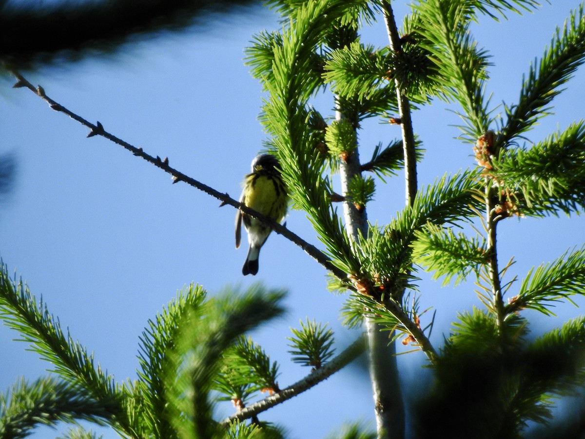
Operator: For the spruce branch at [184, 178] and the vertical branch at [491, 216], whose distance to the camera is larger?
Robot: The spruce branch
Operator: What would a ruler say the spruce branch at [184, 178] is, lengthwise?
Robot: 37 cm
Operator: distance from the spruce branch at [184, 178] to the vertical branch at [491, 216]?
Robot: 32 cm
